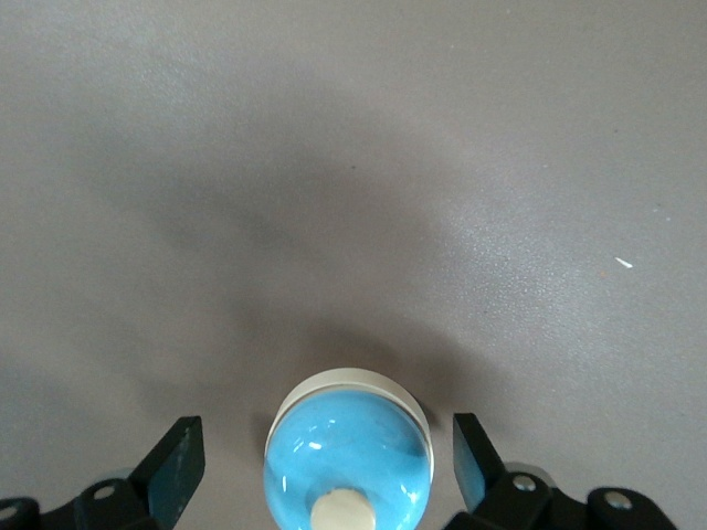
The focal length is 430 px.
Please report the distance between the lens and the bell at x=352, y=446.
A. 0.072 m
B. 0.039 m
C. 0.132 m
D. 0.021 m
C. 0.132 m
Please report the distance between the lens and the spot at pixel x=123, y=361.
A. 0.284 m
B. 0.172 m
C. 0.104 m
B. 0.172 m
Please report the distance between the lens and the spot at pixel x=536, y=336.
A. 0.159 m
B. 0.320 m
A. 0.159 m
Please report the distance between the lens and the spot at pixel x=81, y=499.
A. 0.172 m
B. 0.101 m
B. 0.101 m
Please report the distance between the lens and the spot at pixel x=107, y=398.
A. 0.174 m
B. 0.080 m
A. 0.174 m
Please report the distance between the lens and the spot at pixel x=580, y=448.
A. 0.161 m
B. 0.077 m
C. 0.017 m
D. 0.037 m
A. 0.161 m
